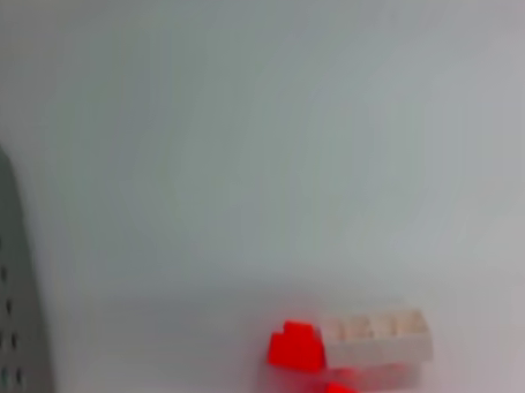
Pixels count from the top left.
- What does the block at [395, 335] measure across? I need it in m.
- 0.016 meters
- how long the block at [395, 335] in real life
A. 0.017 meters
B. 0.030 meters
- B
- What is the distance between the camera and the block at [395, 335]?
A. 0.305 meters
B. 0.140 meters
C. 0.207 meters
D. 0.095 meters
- C
